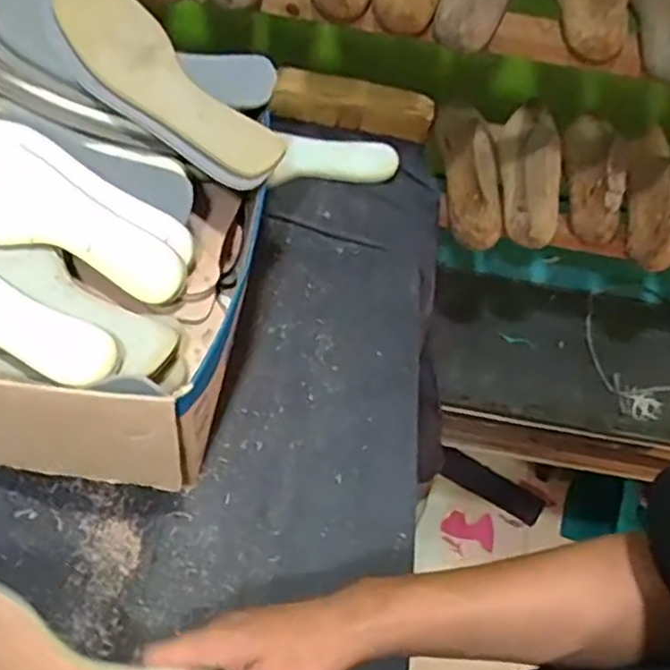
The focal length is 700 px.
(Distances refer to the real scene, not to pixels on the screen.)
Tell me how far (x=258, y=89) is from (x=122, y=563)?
1.464 ft

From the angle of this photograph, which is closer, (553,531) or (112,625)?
(112,625)

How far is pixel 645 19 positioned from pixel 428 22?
0.652 ft

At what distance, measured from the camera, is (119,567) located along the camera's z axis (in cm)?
59.5

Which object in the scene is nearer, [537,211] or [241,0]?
[241,0]

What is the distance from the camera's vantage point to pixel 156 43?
0.631m

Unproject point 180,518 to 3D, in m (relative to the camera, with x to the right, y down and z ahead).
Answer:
(-0.137, 0.163, 0.606)

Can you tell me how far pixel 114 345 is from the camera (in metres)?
0.512

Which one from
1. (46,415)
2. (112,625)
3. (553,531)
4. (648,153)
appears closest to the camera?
(46,415)

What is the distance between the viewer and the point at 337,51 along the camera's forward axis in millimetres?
1127

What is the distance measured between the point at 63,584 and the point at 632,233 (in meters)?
0.736

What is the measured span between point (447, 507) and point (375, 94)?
979mm

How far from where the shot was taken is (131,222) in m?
0.583

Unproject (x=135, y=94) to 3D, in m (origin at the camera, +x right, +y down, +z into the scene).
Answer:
(-0.171, -0.204, 0.599)

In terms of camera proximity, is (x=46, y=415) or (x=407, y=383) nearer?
(x=46, y=415)

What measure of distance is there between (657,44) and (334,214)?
0.351 meters

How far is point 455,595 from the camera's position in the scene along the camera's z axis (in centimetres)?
44.8

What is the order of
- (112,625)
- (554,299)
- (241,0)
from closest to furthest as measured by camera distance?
(112,625), (241,0), (554,299)

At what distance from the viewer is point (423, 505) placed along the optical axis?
1.577 meters

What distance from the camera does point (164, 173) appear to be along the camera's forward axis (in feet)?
1.956

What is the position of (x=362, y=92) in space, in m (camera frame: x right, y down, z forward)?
(0.035, -0.319, 0.949)

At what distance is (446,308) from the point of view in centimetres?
109.5

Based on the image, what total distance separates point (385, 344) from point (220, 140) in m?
0.269
